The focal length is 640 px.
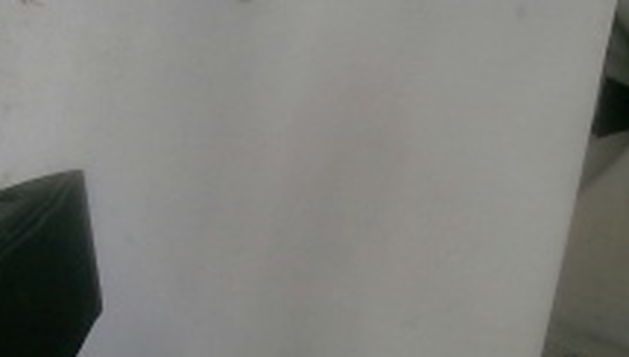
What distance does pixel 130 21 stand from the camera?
284 mm

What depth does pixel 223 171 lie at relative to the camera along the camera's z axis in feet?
0.936

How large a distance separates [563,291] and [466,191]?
0.557ft

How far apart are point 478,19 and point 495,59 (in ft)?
0.064

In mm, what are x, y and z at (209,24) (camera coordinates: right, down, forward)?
(-47, -68, 282)

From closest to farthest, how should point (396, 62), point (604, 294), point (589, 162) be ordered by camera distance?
point (396, 62) < point (604, 294) < point (589, 162)

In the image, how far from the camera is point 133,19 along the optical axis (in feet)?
0.932

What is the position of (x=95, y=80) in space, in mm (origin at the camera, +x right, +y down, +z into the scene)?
(-98, -44, 286)

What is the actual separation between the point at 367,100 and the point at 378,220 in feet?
0.175

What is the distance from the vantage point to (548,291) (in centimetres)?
28.1

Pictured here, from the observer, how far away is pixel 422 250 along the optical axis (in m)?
0.283

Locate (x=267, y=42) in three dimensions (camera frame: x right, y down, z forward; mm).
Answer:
(-20, -60, 282)

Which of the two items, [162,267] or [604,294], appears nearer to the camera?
[162,267]

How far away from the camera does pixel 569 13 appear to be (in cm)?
27.5

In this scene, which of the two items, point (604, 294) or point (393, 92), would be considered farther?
point (604, 294)

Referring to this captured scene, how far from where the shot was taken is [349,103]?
0.281 meters

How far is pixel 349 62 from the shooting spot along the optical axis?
0.280 m

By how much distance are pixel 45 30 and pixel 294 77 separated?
0.114m

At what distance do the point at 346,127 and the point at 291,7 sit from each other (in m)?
0.058

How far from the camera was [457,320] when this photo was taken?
11.16 inches

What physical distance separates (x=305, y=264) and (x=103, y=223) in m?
0.093

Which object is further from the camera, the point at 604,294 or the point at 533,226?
the point at 604,294

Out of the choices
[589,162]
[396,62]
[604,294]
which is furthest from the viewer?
[589,162]
